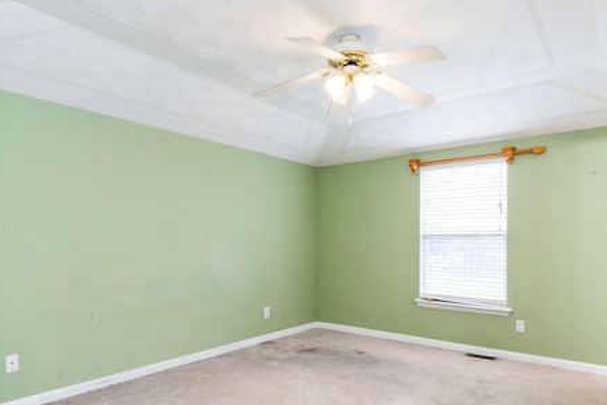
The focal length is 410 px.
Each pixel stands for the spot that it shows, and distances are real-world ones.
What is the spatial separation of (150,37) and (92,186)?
1275 mm

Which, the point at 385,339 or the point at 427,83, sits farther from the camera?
the point at 385,339

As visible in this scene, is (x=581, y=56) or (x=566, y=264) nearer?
(x=581, y=56)

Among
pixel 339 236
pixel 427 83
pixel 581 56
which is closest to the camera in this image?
pixel 581 56

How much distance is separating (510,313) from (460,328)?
53 centimetres

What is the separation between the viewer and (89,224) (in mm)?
3196

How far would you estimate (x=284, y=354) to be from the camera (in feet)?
13.2

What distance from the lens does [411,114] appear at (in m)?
3.98

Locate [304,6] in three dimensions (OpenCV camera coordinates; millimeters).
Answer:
(7, -1030, 2263)

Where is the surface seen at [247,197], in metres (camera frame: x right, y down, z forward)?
(-0.61, -0.04, 4.54)

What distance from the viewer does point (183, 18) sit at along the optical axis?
242 centimetres

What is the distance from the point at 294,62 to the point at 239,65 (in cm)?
41

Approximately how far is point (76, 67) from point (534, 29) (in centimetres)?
290

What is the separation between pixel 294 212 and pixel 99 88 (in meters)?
2.65

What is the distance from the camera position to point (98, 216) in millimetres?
3254

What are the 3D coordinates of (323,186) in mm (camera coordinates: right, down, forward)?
(270, -198, 5443)

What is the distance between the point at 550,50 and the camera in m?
2.68

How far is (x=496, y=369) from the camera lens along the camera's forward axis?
11.6ft

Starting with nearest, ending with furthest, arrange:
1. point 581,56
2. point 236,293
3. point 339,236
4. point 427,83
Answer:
point 581,56, point 427,83, point 236,293, point 339,236

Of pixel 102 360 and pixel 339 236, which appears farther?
pixel 339 236

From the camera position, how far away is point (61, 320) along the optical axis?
296cm

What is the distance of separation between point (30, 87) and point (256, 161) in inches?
88.5

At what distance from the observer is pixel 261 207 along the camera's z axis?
15.4 feet
